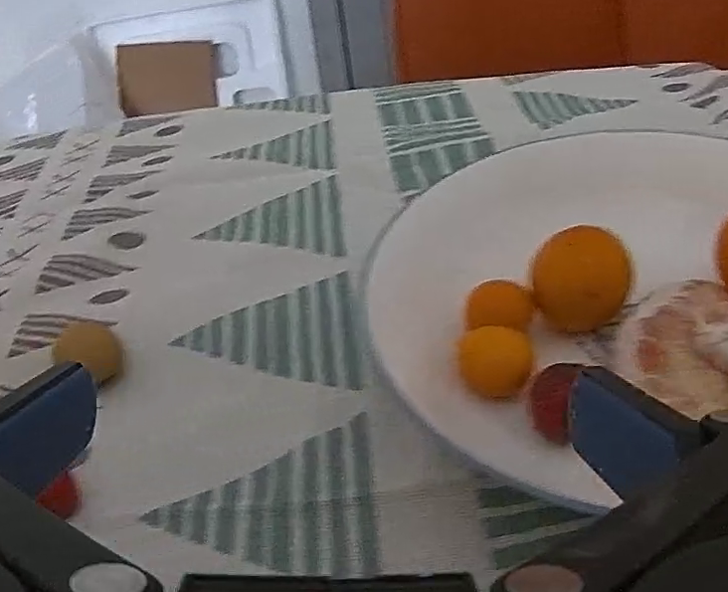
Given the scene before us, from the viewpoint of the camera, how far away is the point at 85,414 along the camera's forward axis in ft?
0.406

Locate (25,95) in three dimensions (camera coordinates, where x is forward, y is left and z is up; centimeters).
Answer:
(151.4, 76.9, 44.0)

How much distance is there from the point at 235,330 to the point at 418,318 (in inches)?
3.17

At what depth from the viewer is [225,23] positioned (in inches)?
62.45

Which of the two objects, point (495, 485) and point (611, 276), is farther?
point (611, 276)

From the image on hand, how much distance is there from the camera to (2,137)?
1.660 m

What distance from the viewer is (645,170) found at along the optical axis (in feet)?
0.985

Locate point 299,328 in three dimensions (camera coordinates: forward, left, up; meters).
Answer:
(0.290, 0.025, -0.013)

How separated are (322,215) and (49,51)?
4.663 feet

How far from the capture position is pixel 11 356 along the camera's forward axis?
290 millimetres

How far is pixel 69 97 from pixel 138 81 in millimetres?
187

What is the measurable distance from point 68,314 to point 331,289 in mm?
118

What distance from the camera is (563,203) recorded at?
0.302 m

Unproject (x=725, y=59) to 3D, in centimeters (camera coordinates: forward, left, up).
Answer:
(66.4, -37.2, 22.8)

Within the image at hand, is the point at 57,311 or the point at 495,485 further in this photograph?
the point at 57,311

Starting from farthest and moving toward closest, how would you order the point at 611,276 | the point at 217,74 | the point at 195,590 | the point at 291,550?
the point at 217,74
the point at 611,276
the point at 291,550
the point at 195,590

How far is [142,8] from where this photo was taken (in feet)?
5.188

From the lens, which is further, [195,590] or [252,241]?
[252,241]

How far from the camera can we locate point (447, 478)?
0.224 meters

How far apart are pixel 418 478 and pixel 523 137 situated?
22.7 cm

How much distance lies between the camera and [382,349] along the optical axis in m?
0.223

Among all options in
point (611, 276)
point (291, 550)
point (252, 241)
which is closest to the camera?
point (291, 550)

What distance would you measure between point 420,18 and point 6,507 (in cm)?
62.2
